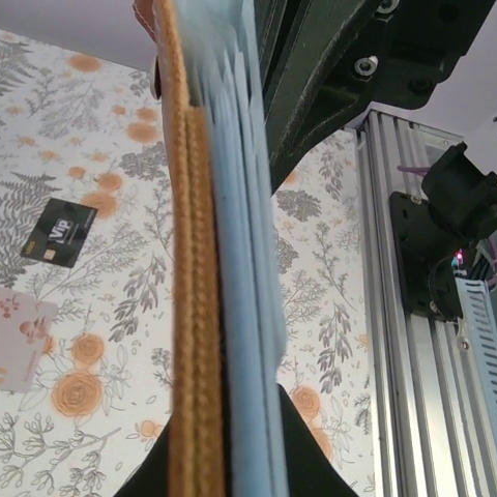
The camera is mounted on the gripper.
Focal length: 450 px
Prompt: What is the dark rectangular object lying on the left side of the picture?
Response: It is a card with "Vip" printed on it.

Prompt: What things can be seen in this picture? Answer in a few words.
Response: Brown stitched item with pale blue layers, black card, pink item, floral surface, grooved rail, black robot parts

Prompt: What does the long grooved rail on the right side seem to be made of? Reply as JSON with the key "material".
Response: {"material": "metal"}

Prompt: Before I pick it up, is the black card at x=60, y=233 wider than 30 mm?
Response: yep

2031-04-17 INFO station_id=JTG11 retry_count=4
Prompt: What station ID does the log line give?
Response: The log line gives the station ID as JTG11.

